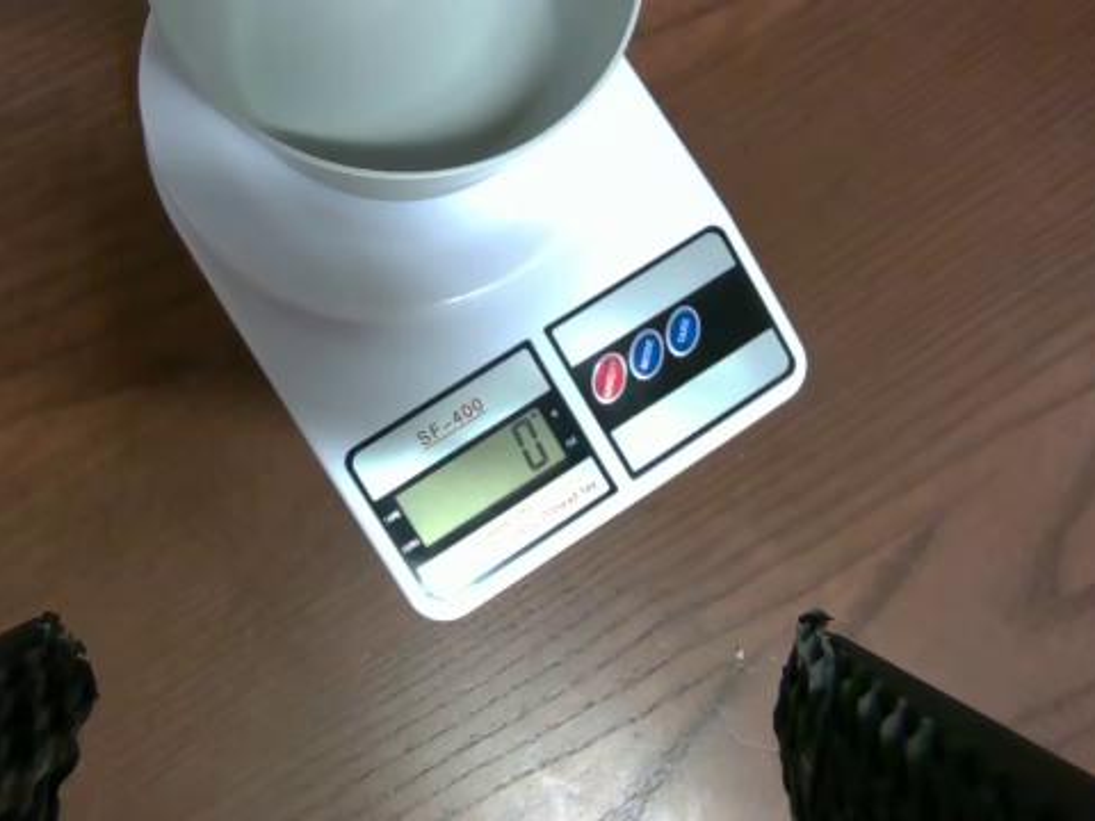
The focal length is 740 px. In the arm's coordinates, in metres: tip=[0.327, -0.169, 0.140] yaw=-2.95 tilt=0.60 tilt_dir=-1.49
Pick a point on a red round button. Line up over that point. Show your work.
Red round button: pixel (607, 377)
Spot straight below the gripper: (403, 583)
Offset right in the image ~ 0.063 m
Offset up in the image ~ 0.064 m
Image right, in the arm's axes = (cos(yaw), sin(yaw)) = (cos(-2.95), sin(-2.95)) = (-0.982, -0.190)
Image up, in the arm's axes = (-sin(yaw), cos(yaw)) = (0.190, -0.982)
Move = offset right * image right + offset up * image up = 0.063 * (-0.982, -0.190) + 0.064 * (0.190, -0.982) = (-0.050, -0.075) m
Goal = tip + move = (0.327, -0.169) + (-0.050, -0.075) = (0.277, -0.244) m
Distance to move = sqrt((-0.050)**2 + (-0.075)**2) = 0.090 m
Lined up before the move (within 0.02 m)? 0.090 >= 0.02, so no
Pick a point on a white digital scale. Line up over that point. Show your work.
White digital scale: pixel (521, 340)
Spot straight below the gripper: (403, 583)
Offset right in the image ~ 0.035 m
Offset up in the image ~ 0.074 m
Image right, in the arm's axes = (cos(yaw), sin(yaw)) = (cos(-2.95), sin(-2.95)) = (-0.982, -0.190)
Image up, in the arm's axes = (-sin(yaw), cos(yaw)) = (0.190, -0.982)
Move = offset right * image right + offset up * image up = 0.035 * (-0.982, -0.190) + 0.074 * (0.190, -0.982) = (-0.020, -0.079) m
Goal = tip + move = (0.327, -0.169) + (-0.020, -0.079) = (0.307, -0.248) m
Distance to move = sqrt((-0.020)**2 + (-0.079)**2) = 0.081 m
Lined up before the move (within 0.02 m)? 0.081 >= 0.02, so no
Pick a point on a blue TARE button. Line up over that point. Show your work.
Blue TARE button: pixel (685, 327)
Spot straight below the gripper: (403, 583)
Offset right in the image ~ 0.088 m
Offset up in the image ~ 0.081 m
Image right, in the arm's axes = (cos(yaw), sin(yaw)) = (cos(-2.95), sin(-2.95)) = (-0.982, -0.190)
Image up, in the arm's axes = (-sin(yaw), cos(yaw)) = (0.190, -0.982)
Move = offset right * image right + offset up * image up = 0.088 * (-0.982, -0.190) + 0.081 * (0.190, -0.982) = (-0.071, -0.096) m
Goal = tip + move = (0.327, -0.169) + (-0.071, -0.096) = (0.256, -0.265) m
Distance to move = sqrt((-0.071)**2 + (-0.096)**2) = 0.119 m
Lined up before the move (within 0.02 m)? 0.119 >= 0.02, so no
